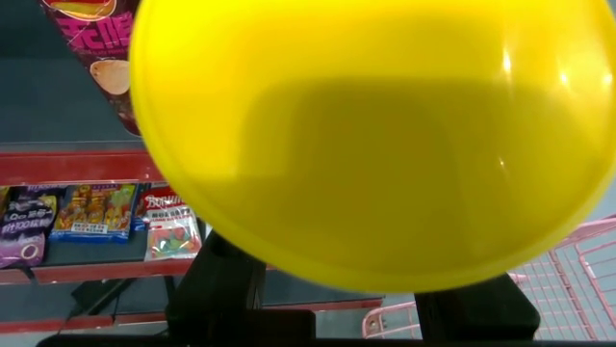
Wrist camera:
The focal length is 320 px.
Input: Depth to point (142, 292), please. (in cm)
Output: 102.3 centimeters
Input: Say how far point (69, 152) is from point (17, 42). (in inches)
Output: 8.8 inches
